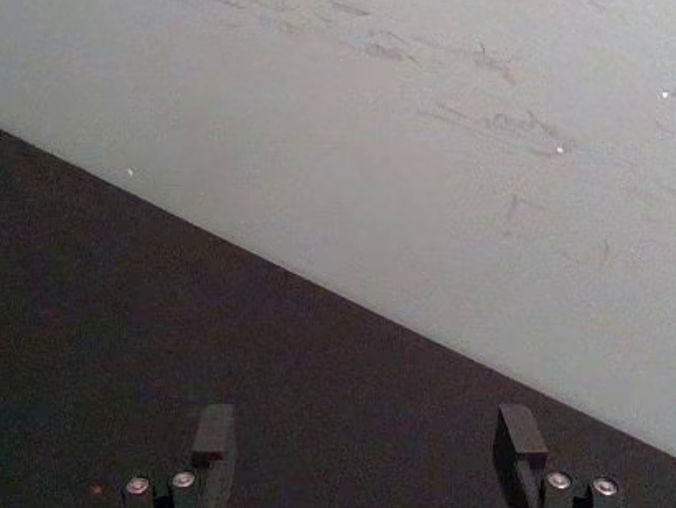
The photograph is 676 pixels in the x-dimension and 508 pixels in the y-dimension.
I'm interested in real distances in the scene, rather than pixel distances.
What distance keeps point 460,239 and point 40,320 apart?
25.0 cm

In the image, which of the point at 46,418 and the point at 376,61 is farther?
the point at 376,61

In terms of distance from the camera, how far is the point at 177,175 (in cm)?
45.7

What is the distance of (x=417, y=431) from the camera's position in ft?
1.189

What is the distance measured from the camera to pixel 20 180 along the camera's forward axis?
0.421m

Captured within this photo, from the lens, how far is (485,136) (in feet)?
1.276

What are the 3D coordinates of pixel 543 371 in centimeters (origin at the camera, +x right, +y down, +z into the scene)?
(13.7, 7.9, 43.8)

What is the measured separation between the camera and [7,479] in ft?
0.851

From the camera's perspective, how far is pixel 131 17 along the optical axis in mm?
420

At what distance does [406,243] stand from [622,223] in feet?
0.435

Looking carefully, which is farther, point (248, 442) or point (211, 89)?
point (211, 89)

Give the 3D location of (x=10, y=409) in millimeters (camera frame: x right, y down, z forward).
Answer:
(-142, 68, 284)

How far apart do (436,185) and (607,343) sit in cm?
15.0

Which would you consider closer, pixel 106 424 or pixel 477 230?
pixel 106 424

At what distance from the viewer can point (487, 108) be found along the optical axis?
0.382 m

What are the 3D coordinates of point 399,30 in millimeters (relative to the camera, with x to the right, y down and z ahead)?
(37, -132, 378)

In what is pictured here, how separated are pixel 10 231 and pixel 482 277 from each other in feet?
0.951

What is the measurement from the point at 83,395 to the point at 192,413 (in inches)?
2.01

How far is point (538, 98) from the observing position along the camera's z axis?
1.221 ft

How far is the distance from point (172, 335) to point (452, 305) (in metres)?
0.186

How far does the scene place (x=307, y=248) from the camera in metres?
0.450
